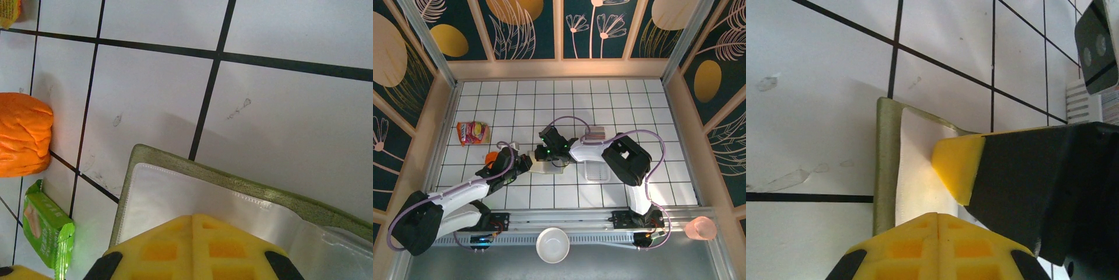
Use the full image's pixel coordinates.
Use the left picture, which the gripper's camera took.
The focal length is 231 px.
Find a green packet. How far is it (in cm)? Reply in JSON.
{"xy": [48, 228], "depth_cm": 18.0}
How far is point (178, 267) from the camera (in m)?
0.058
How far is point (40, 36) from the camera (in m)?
0.211
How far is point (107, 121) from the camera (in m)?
0.158
